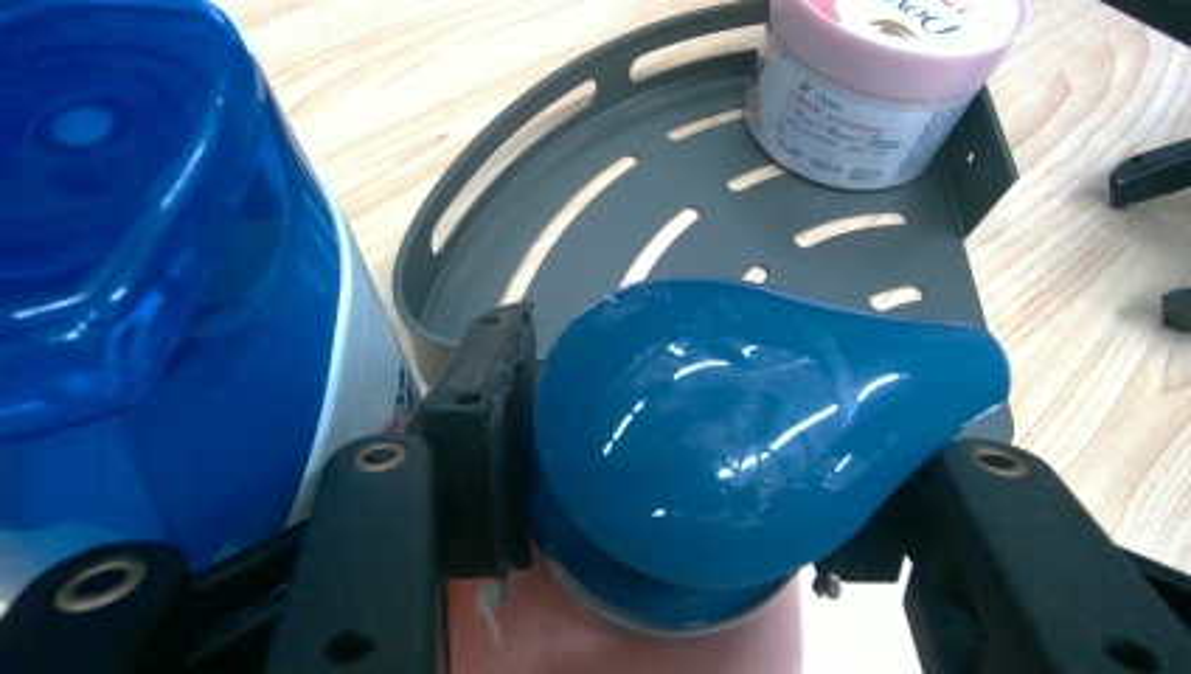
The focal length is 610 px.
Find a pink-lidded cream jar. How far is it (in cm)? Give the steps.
Location: (874, 65)
Edges: (748, 95), (973, 95)
Apparent size = 973 − 748 = 225 px
True size ≈ 9.0 cm
Distance from the camera = focal length × true size ÷ apparent size = 610 × 9.0 ÷ 225 = 24.4 cm
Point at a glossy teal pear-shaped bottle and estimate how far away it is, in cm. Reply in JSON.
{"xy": [745, 408], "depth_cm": 7.3}
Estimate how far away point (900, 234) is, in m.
0.264
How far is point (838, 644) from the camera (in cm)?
18.1
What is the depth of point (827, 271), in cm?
25.2
